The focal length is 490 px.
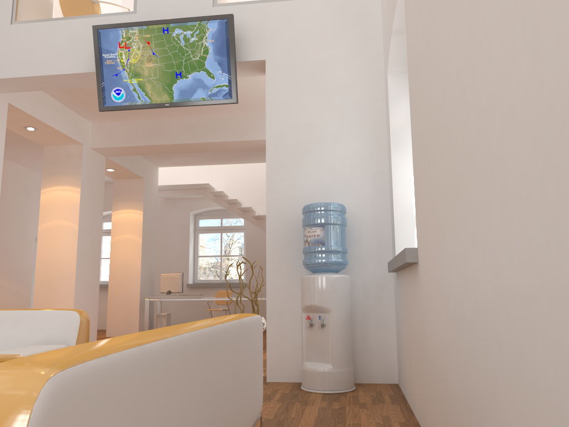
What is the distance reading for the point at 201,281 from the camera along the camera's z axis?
11378 millimetres

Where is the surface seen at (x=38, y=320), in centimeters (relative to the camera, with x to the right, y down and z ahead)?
(-173, 75, 346)

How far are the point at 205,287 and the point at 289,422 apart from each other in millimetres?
8304

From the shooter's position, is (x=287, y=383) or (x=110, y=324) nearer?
(x=287, y=383)

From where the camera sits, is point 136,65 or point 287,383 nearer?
point 287,383

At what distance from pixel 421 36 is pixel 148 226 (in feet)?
26.7

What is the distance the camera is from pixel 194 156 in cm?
951

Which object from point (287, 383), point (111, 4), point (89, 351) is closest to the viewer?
point (89, 351)

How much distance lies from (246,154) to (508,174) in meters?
8.43

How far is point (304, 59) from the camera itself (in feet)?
15.5

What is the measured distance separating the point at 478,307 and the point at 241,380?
97cm

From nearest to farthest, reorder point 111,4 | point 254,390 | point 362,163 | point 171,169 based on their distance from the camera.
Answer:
1. point 254,390
2. point 362,163
3. point 111,4
4. point 171,169

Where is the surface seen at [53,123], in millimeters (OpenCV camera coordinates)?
(-3113, -1214, 6627)

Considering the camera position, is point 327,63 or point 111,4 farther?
point 111,4

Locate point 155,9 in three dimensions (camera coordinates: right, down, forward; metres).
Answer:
(-1.31, -2.07, 5.01)

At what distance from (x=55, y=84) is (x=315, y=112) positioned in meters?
2.85

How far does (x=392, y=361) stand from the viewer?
4176mm

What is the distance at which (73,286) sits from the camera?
7036mm

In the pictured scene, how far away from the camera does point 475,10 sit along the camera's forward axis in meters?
1.39

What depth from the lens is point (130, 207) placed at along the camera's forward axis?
9493 millimetres

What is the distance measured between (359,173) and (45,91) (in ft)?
14.6

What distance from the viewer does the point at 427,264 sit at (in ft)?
7.83

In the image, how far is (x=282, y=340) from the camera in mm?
4320
